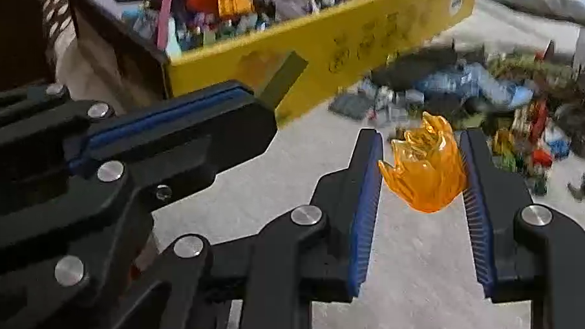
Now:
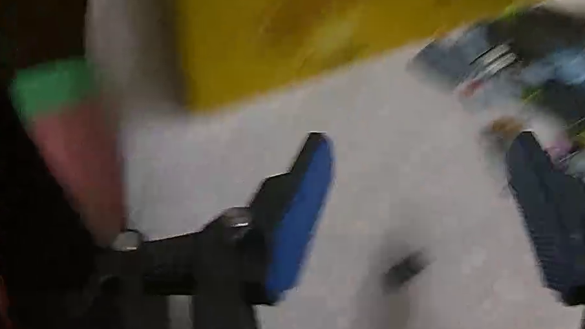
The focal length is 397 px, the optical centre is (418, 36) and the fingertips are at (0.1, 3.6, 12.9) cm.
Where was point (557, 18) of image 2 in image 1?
[430, 52]
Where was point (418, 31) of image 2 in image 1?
[326, 91]
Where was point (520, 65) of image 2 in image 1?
[402, 93]
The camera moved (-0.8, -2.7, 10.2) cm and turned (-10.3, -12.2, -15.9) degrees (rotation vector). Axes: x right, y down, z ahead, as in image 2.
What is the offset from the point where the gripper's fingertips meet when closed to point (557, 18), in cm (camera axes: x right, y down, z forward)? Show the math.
Match in image 1: (430, 52)
Lens distortion: too large to triangulate
Depth by eye: about 28.8 cm
Right of the camera: about 10.5 cm
Down from the camera: about -1.4 cm
From the fingertips = (right, down, depth) - fingertips = (10.5, -1.4, 28.8) - (0.1, 3.6, 12.9) = (10.4, -5.0, 15.9) cm
Between the fingers? no
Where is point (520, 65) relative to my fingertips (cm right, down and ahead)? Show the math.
Match in image 1: (402, 93)
Lens distortion: small
Without the rotation = (402, 93) rotated by (10.3, 12.2, 15.9) degrees = (481, 27)
Shift in x = 481 - 520 = -39 px
Pixels from centre = 481 - 418 = 63 px
Depth = (focal length * move right - pixels from centre * move ahead) / shift = (397 * (-0.8) - 63 * 10.2) / (-39) = (-317.6 - 642.6) / (-39) = -960.2 / (-39) = 24.6 cm
Right of the camera: about 6.5 cm
Down from the camera: about 1.9 cm
From the fingertips = (right, down, depth) - fingertips = (6.5, 1.9, 24.6) - (0.1, 3.6, 12.9) = (6.4, -1.7, 11.7) cm
Between the fingers? no
